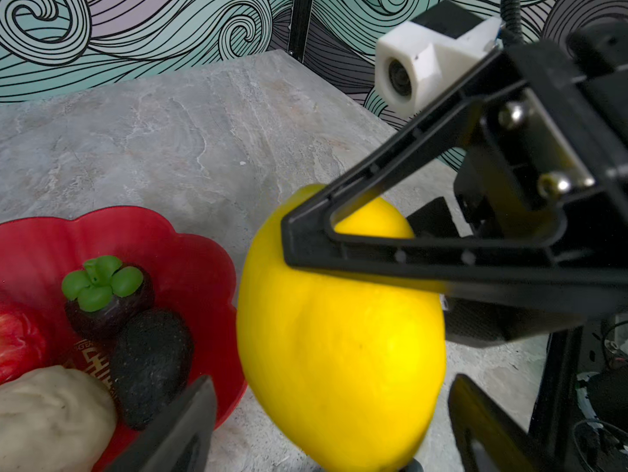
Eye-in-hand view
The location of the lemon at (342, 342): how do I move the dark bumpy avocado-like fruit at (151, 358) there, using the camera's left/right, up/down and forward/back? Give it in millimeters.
right: 129 / up: 62 / back: 131
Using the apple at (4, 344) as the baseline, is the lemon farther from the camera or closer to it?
closer
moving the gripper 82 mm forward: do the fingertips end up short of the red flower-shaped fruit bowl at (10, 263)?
Yes.
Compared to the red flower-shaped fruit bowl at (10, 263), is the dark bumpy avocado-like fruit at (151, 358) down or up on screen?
down
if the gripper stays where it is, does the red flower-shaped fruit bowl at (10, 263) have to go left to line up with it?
No.
